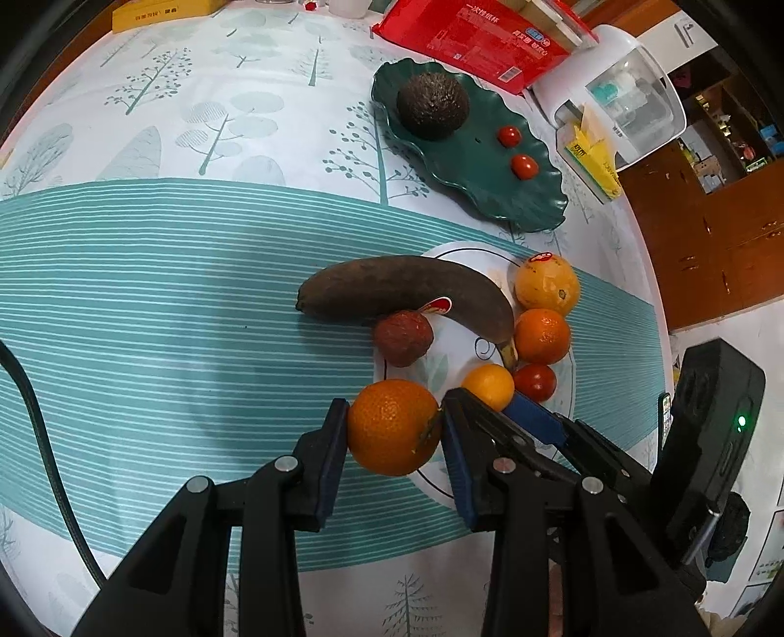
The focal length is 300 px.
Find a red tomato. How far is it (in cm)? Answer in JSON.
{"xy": [535, 384], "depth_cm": 18.4}
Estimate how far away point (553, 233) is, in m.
0.287
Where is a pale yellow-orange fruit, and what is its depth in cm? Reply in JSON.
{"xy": [546, 284], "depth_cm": 19.3}
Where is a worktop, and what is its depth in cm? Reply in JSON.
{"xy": [147, 294], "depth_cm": 12.1}
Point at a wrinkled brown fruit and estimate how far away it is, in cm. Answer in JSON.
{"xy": [404, 336], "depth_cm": 14.8}
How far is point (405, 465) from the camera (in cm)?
10.6
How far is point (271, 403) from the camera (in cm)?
14.0
